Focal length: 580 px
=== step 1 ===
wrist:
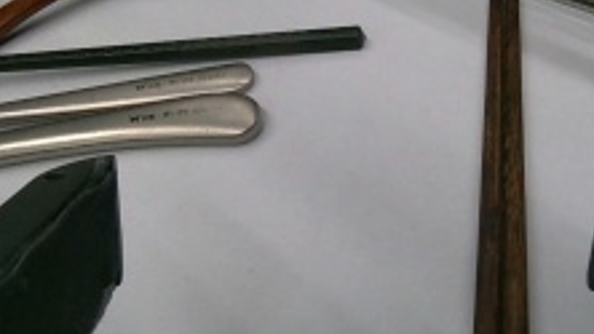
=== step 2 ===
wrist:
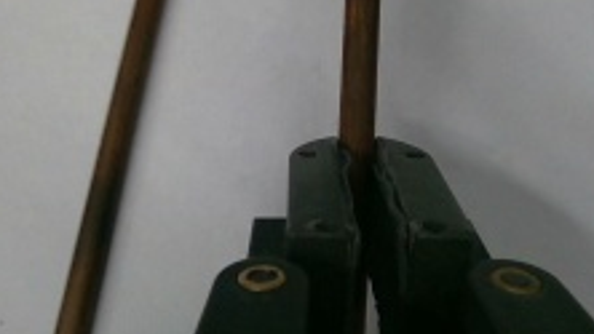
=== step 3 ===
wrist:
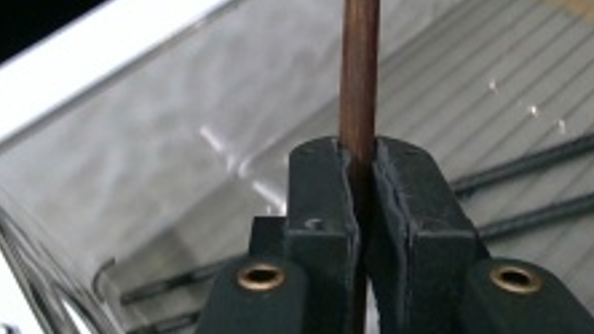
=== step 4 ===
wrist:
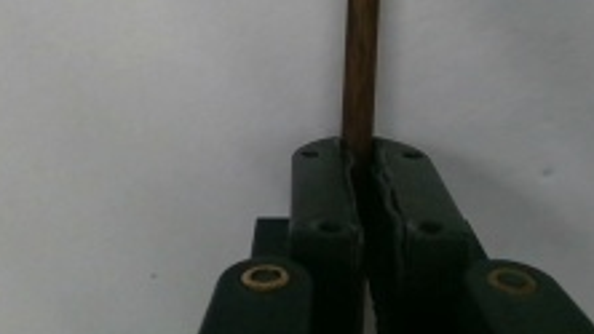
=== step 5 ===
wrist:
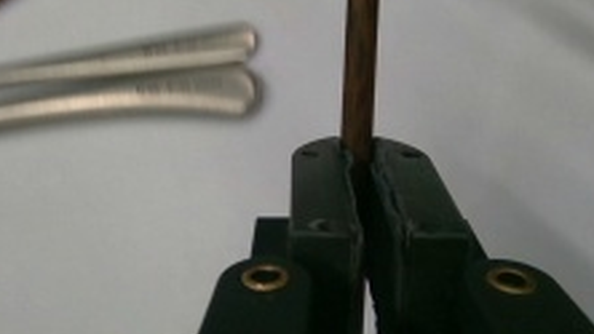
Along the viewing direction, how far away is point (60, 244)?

Point (60, 244) lies at roughly 18 cm from the camera.

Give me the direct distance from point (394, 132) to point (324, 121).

The distance from point (394, 132) to point (324, 121) is 2 cm.

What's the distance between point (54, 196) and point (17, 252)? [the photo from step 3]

Measured point to point, point (54, 196) and point (17, 252) are 5 cm apart.

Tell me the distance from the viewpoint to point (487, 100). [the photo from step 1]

The scene depth at point (487, 100) is 17 cm.

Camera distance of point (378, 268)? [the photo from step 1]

Along the camera's viewing axis, point (378, 268) is 14 cm out.

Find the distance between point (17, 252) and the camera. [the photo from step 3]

Point (17, 252) has a depth from the camera of 15 cm.

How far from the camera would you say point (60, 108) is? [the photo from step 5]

The camera's distance to point (60, 108) comes out to 19 cm.

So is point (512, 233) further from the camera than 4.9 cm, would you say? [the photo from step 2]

Yes.

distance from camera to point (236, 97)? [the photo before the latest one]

Measured from the camera, point (236, 97) is 11 cm away.

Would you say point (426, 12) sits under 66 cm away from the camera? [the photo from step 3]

Yes.

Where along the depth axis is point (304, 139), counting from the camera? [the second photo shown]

Along the camera's viewing axis, point (304, 139) is 12 cm out.

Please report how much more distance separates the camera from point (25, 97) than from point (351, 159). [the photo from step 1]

How much farther point (25, 97) is than point (351, 159) from the camera: 3 cm.

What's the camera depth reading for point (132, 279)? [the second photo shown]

In camera coordinates, point (132, 279) has a depth of 13 cm.

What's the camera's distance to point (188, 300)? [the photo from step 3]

The camera's distance to point (188, 300) comes out to 21 cm.

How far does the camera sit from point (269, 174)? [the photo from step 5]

Seen from the camera, point (269, 174) lies at a depth of 17 cm.

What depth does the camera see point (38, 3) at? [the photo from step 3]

The scene depth at point (38, 3) is 58 cm.

